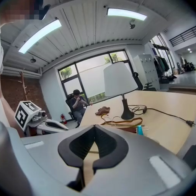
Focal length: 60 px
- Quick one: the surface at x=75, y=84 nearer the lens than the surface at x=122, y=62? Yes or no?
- No.
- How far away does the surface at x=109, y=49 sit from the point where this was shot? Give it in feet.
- 7.0 feet.
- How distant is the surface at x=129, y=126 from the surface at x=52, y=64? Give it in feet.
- 10.4 feet.
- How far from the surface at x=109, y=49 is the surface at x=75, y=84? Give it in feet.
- 7.5 feet.
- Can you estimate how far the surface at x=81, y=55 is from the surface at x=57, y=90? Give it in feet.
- 6.2 feet.
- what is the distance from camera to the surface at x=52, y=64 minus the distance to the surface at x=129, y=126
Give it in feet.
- 5.3 feet.
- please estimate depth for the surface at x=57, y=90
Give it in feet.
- 7.3 feet.
